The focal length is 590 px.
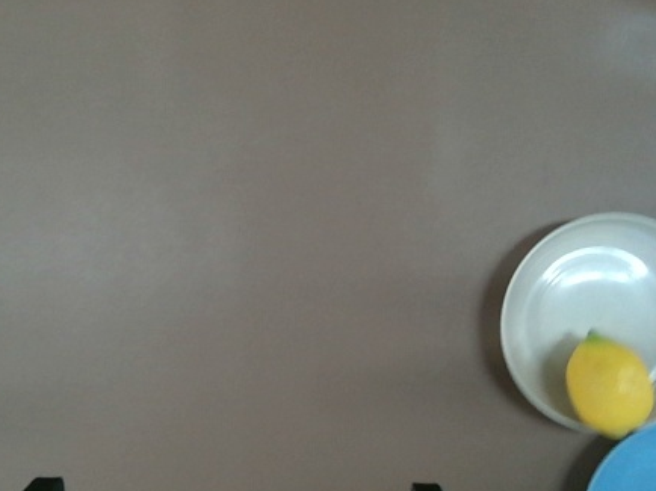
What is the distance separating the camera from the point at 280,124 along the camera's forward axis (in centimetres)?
55.9

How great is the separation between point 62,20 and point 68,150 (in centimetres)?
12.3

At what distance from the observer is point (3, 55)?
545 mm

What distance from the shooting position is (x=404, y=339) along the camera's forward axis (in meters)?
0.558

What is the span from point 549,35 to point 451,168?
0.501ft

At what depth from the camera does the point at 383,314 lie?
55.8cm

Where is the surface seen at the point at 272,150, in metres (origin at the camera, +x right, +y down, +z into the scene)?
(-0.053, -0.089, 0.558)

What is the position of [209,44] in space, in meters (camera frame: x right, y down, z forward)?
(-0.113, -0.189, 0.558)

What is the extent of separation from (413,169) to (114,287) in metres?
0.305

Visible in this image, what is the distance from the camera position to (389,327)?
1.830 feet

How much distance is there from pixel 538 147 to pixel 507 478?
0.314m

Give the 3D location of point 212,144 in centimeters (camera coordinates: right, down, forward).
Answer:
(-11.0, -9.5, 55.4)

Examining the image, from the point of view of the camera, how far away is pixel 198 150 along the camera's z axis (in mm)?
553

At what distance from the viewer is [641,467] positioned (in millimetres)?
563

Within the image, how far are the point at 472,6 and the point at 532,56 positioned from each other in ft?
0.239

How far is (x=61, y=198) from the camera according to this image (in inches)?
21.38

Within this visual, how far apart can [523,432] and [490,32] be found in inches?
14.88

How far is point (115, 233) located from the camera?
545mm
